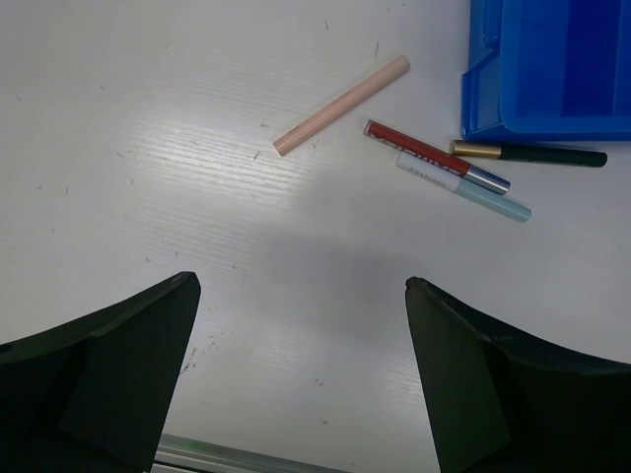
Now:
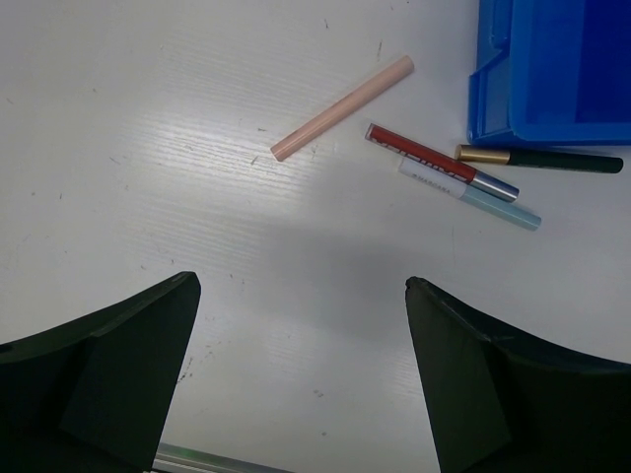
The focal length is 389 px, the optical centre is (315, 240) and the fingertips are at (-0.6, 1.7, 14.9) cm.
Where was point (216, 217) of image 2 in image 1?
[219, 210]
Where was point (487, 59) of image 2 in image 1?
[479, 58]
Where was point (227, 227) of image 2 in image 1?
[230, 220]
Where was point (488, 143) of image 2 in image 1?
[480, 138]
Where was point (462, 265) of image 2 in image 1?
[457, 257]
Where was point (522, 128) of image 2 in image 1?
[512, 122]
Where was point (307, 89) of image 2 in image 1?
[308, 86]
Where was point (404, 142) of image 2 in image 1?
[401, 137]
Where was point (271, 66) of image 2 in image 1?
[273, 64]
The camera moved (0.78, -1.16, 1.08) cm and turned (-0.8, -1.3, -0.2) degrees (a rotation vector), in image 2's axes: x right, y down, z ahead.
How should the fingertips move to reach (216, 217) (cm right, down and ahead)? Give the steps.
In image 1: (219, 210)
Lens distortion: small
With the camera's turn undone = (219, 210) rotated by (0.8, 1.3, 0.2) degrees = (228, 204)
Parallax in y = 204 - 217 = -13 px
Pixels from centre = 204 - 240 = -36 px
Depth = (focal length * move down - pixels from centre * move ahead) / parallax = (389 * (-1.16) - (-36) * 1.08) / (-13) = (-451.24 - (-38.88)) / (-13) = -412.36 / (-13) = 31.7 cm
Right of the camera = (x - centre x) * depth / focal length = (216 - 315) * 31.7 / 389 = -8.1 cm
Down from the camera = (y - centre y) * depth / focal length = (217 - 240) * 31.7 / 389 = -1.9 cm
From the fingertips = (right, down, depth) - fingertips = (-8.1, -1.9, 31.7) - (-0.6, 1.7, 14.9) = (-7.5, -3.6, 16.8) cm
Between the fingers? no
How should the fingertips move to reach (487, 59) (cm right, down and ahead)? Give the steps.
In image 1: (479, 58)
Lens distortion: small
With the camera's turn undone = (479, 58) rotated by (0.8, 1.3, 0.2) degrees = (491, 50)
Parallax in y = 50 - 59 = -9 px, too small to triangulate
Depth: about 27.7 cm
Right of the camera: about 12.4 cm
Down from the camera: about -13.0 cm
From the fingertips = (right, down, depth) - fingertips = (12.4, -13.0, 27.7) - (-0.6, 1.7, 14.9) = (13.0, -14.7, 12.8) cm
Between the fingers? no
